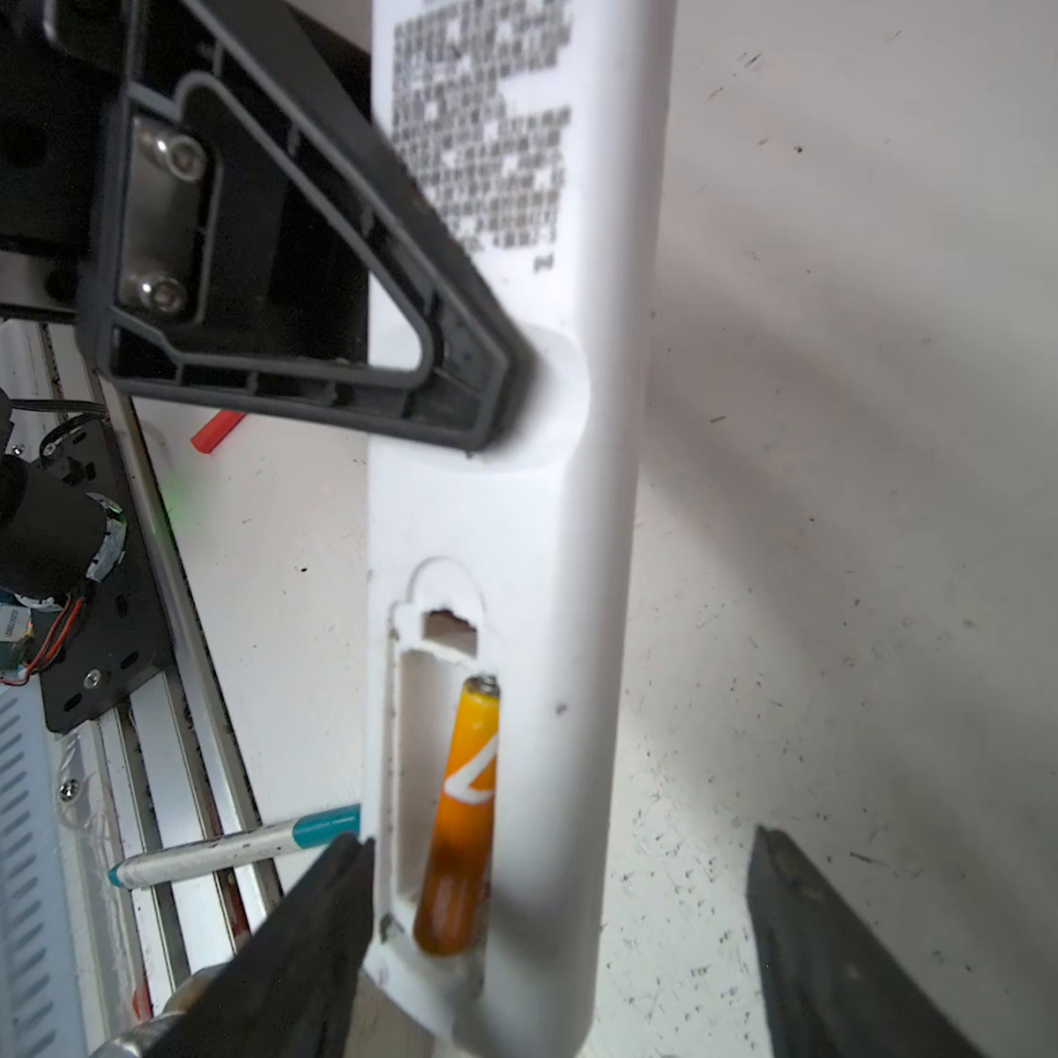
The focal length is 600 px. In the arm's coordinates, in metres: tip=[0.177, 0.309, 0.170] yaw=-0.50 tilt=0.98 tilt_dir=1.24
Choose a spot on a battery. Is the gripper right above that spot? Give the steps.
Battery: pixel (464, 804)
Going straight down, the gripper lands at: (554, 859)
Gap right in the image ≈ -0.013 m
Gap up in the image ≈ 0.008 m
Image right, in the arm's axes = (cos(yaw), sin(yaw)) = (cos(-0.50), sin(-0.50)) = (0.878, -0.479)
Image up, in the arm's axes = (-sin(yaw), cos(yaw)) = (0.479, 0.878)
Move = gap right * image right + gap up * image up = -0.013 * (0.878, -0.479) + 0.008 * (0.479, 0.878) = (-0.008, 0.013) m
Goal = tip + move = (0.177, 0.309) + (-0.008, 0.013) = (0.169, 0.322) m
Distance to move = sqrt((-0.008)^2 + 0.013^2) = 0.015 m
Lined up (within 0.02 m)? 0.015 < 0.02, so yes
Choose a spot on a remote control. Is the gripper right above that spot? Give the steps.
Remote control: pixel (596, 513)
Going straight down, the gripper lands at: (554, 859)
Gap right in the image ≈ 0.014 m
Gap up in the image ≈ 0.041 m
Image right, in the arm's axes = (cos(yaw), sin(yaw)) = (cos(-0.50), sin(-0.50)) = (0.878, -0.479)
Image up, in the arm's axes = (-sin(yaw), cos(yaw)) = (0.479, 0.878)
Move = gap right * image right + gap up * image up = 0.014 * (0.878, -0.479) + 0.041 * (0.479, 0.878) = (0.032, 0.029) m
Goal = tip + move = (0.177, 0.309) + (0.032, 0.029) = (0.209, 0.338) m
Distance to move = sqrt(0.032^2 + 0.029^2) = 0.043 m
Lined up (within 0.02 m)? 0.043 >= 0.02, so no
